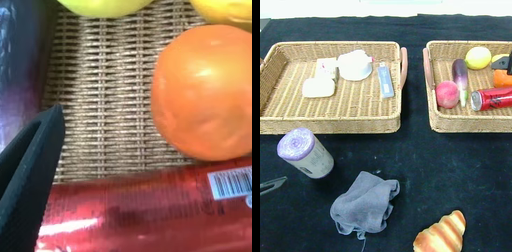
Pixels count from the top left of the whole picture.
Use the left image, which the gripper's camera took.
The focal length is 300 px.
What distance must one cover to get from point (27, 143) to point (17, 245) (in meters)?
0.035

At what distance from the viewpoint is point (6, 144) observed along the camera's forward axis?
194 mm

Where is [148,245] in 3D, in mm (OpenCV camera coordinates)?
(13, 64, 160)

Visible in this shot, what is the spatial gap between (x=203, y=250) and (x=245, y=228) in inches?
1.02

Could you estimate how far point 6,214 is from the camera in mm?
79

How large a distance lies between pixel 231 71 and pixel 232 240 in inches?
3.48

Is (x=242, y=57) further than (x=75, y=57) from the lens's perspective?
No

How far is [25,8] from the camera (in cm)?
19.6

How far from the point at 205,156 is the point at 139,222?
0.173 feet

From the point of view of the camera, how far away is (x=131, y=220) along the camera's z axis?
16.2cm

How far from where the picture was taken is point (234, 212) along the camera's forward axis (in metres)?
0.153

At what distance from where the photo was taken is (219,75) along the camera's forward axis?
0.495 feet

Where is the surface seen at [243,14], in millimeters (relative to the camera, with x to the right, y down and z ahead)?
(72, -68, 180)

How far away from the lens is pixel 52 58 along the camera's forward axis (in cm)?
23.4

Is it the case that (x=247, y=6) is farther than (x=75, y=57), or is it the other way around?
(x=75, y=57)

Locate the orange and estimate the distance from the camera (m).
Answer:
[219, 90], 0.152 m

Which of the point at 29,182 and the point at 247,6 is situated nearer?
the point at 29,182

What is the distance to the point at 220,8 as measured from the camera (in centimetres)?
18.4
